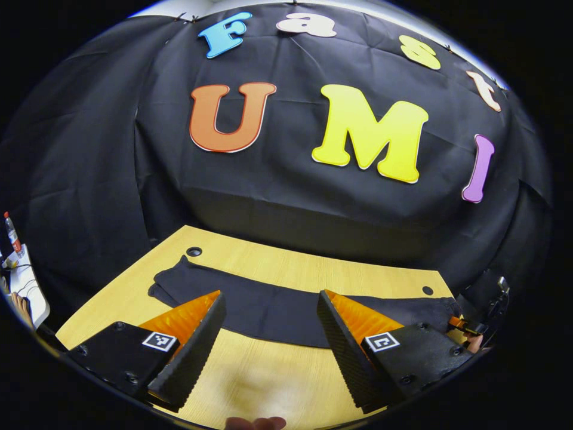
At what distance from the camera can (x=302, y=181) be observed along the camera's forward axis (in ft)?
1.867

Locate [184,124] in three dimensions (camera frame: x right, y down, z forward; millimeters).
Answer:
(-375, -388, 565)

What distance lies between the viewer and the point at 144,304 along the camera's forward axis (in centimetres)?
32.9

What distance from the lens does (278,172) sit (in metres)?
0.571

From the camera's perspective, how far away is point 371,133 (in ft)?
1.553

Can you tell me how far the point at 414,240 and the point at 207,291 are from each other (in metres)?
0.683

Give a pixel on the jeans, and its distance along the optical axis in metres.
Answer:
(265, 311), 0.408 metres

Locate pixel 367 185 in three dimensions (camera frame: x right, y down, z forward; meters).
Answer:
(0.244, -0.101, 0.534)

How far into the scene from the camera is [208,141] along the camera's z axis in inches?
22.52

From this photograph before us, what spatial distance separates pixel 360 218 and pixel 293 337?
436mm

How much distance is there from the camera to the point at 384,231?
581 millimetres

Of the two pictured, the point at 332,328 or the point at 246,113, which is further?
the point at 246,113

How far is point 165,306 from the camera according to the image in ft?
1.146

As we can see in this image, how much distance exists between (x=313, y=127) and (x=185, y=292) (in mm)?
629

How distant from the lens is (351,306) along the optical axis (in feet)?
0.368

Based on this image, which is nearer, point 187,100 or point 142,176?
point 187,100

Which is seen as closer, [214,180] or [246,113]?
[246,113]

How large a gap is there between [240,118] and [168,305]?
2.129 feet
